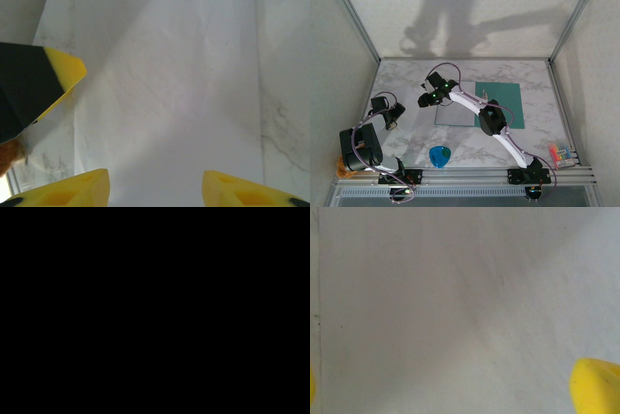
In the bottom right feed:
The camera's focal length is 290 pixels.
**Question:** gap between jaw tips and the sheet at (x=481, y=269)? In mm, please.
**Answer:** 43 mm

